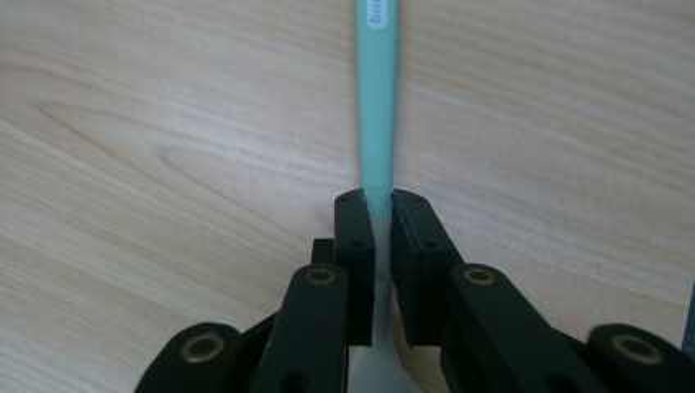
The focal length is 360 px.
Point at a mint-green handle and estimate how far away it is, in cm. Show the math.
Location: (372, 166)
Endpoints: (359, 108), (394, 108)
Size in pixels = 394 - 359 = 35 px
True size ≈ 1.0 cm
Distance from the camera = focal length * true size / size in pixels = 360 * 1.0 / 35 = 10.3 cm
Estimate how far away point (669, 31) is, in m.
0.126
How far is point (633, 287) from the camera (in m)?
0.117
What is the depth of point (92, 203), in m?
0.124
